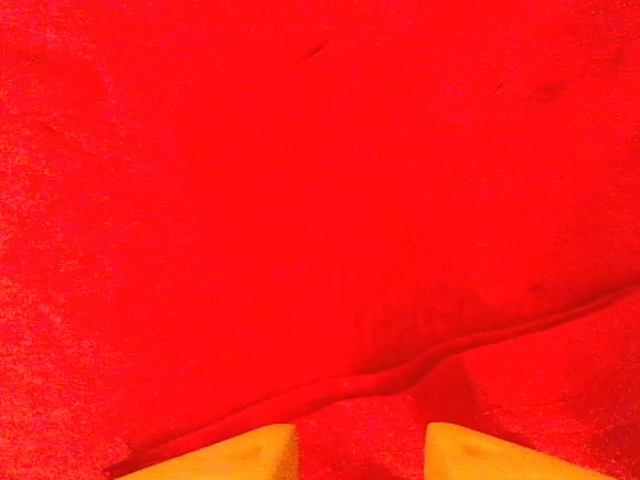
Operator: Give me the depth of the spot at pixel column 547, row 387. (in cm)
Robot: 9.5
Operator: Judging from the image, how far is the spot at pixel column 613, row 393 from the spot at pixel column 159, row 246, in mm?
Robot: 113
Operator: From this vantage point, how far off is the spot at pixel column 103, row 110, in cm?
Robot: 13.9
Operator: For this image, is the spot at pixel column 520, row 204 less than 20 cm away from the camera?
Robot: Yes
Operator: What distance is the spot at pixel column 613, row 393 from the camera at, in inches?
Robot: 3.6
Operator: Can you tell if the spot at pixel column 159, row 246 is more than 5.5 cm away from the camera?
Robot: Yes
